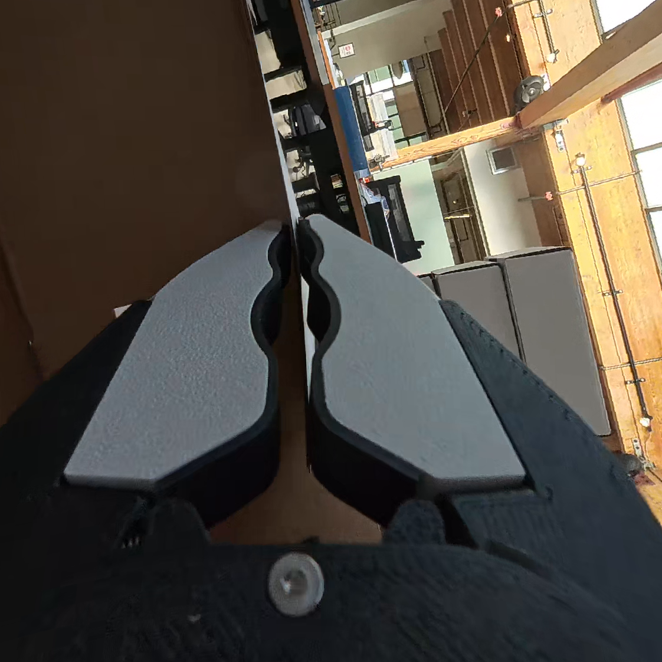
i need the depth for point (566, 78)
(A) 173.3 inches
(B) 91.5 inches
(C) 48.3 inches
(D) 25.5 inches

(A) 173.3 inches

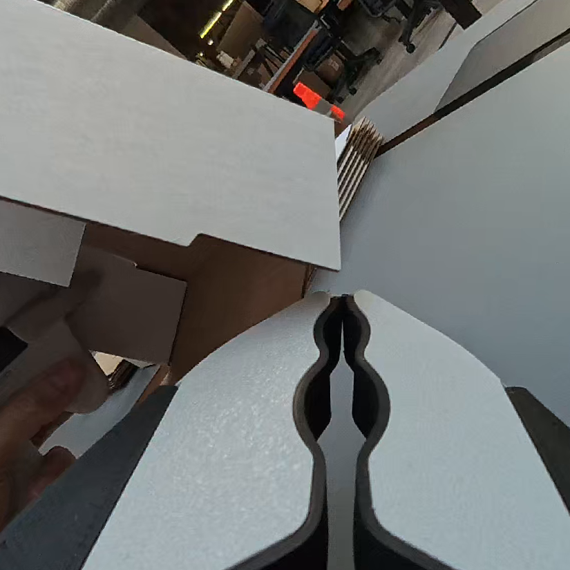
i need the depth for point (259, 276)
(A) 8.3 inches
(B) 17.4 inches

(A) 8.3 inches

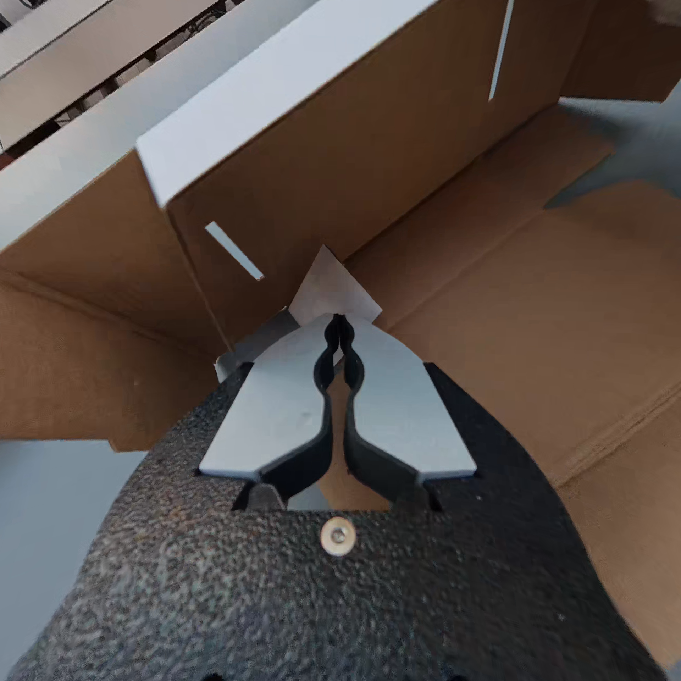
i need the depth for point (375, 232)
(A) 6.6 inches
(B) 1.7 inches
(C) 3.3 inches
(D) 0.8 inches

(A) 6.6 inches

